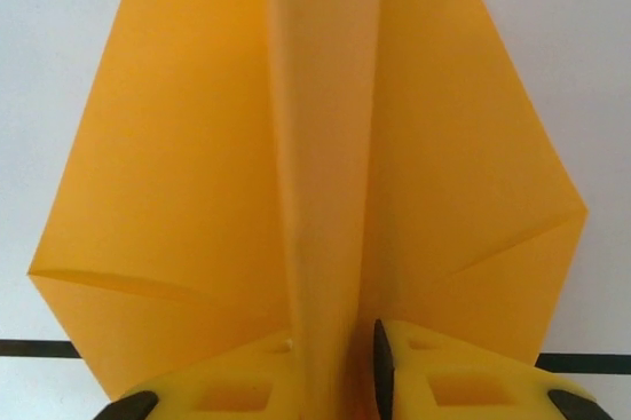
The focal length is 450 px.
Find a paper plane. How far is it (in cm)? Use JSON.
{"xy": [192, 163], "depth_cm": 9.5}
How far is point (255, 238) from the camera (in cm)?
9.5
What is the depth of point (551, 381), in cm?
6.6
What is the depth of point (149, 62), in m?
0.097
